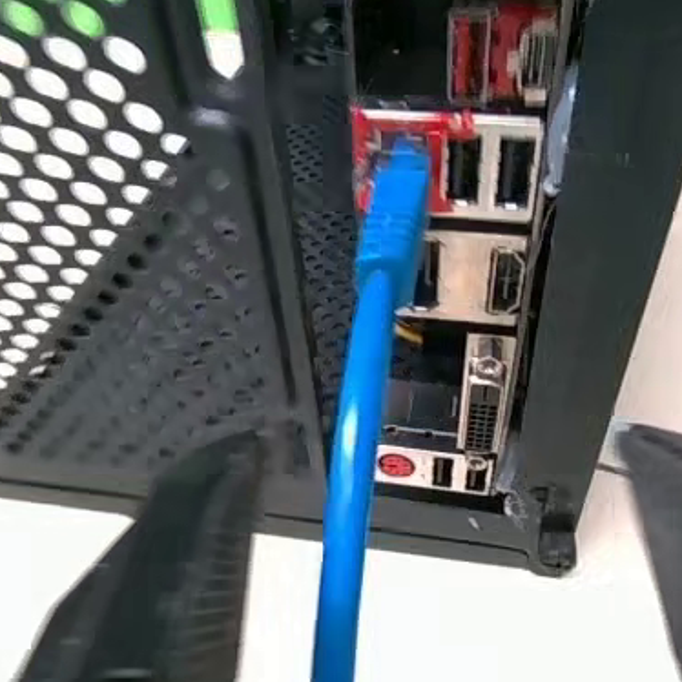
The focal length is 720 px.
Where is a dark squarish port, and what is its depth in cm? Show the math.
Pixel: (516, 154)
Edges: (512, 209), (518, 141)
Apparent size = sqrt((518 - 512)^2 + (209 - 141)^2) = 68 px
Actual size: about 1.2 cm
Distance from the camera = focal length * actual size / apparent size = 720 * 1.2 / 68 = 12.7 cm
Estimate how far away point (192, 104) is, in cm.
11.5
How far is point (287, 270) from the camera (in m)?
0.138
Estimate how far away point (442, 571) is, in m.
0.205
